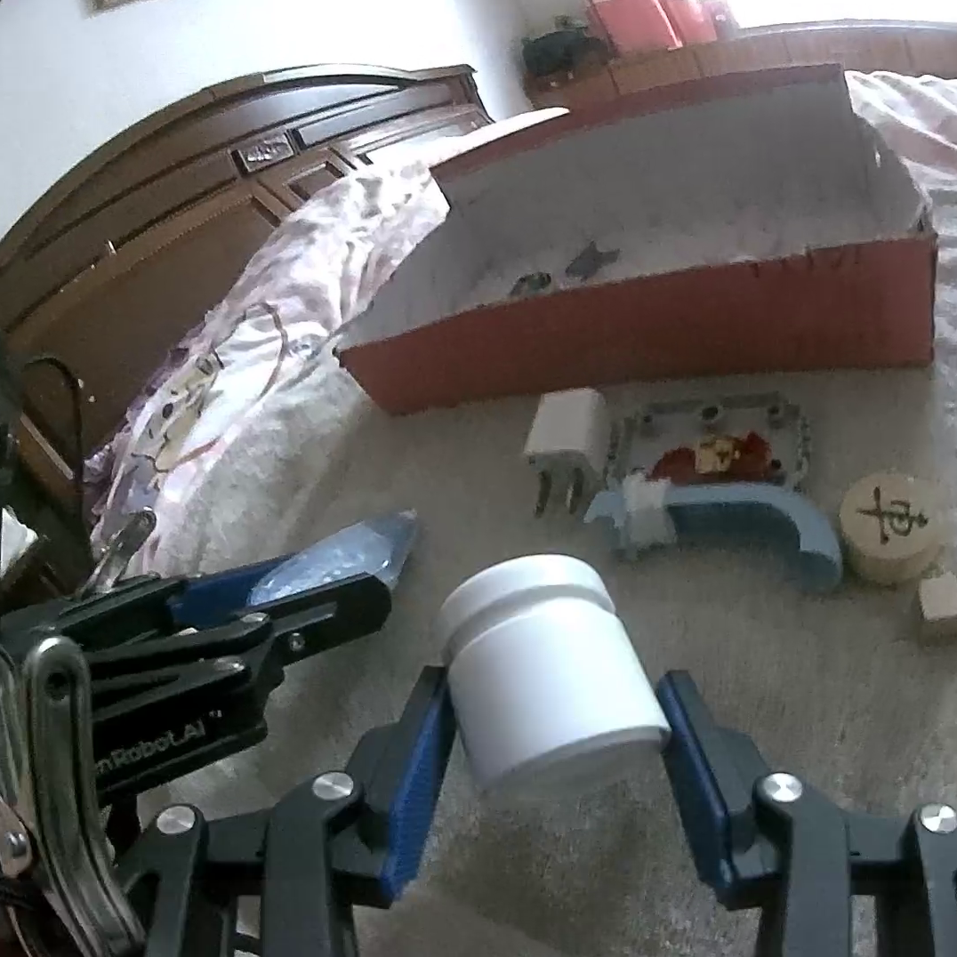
Tell me how far into the scene the white jar sits, measured from the camera.

0.097 m

Would the white jar make it through a 0.021 m-wide passage?

No

